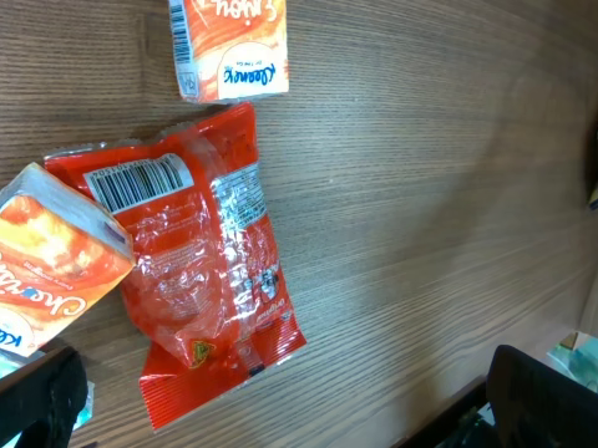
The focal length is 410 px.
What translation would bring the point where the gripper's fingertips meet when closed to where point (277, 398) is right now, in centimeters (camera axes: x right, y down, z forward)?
(-1.4, 11.0, 23.6)

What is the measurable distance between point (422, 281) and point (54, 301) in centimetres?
34.9

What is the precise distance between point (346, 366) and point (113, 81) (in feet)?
1.011

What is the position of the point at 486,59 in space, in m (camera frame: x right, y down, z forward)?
(0.175, -0.154, 0.380)

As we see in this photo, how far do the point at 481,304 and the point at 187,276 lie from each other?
0.454 m

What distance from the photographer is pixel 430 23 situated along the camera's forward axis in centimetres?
31.7

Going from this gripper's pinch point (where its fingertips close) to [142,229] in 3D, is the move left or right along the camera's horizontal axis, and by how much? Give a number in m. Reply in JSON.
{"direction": "left", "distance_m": 0.068}

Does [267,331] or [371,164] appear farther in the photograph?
[371,164]

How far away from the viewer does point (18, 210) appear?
0.463ft

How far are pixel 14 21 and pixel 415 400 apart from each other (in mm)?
516

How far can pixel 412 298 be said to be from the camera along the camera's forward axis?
0.420m

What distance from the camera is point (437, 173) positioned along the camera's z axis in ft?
1.256

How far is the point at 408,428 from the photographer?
50.7 centimetres

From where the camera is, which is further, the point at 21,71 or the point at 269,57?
the point at 269,57

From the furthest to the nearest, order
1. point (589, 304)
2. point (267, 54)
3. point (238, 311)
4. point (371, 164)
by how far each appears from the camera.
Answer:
point (589, 304) > point (371, 164) > point (238, 311) > point (267, 54)

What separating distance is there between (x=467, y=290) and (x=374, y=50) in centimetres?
32.8

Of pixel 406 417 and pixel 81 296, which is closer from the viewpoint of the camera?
pixel 81 296

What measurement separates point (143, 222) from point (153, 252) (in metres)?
0.015

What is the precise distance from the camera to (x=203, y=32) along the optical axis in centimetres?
18.2

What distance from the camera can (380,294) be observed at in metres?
0.380

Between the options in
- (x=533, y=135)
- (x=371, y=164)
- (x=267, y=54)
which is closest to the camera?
(x=267, y=54)

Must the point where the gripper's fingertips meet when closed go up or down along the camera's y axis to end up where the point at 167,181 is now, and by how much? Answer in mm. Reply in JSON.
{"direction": "up", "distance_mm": 54}

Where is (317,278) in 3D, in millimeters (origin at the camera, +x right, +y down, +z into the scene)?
(14, 42, 318)

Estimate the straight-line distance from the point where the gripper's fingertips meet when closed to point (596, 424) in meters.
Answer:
0.059

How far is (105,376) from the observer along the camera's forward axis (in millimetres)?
228

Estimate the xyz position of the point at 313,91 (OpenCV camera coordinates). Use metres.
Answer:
(0.009, -0.087, 0.265)

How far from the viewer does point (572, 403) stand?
0.069 metres
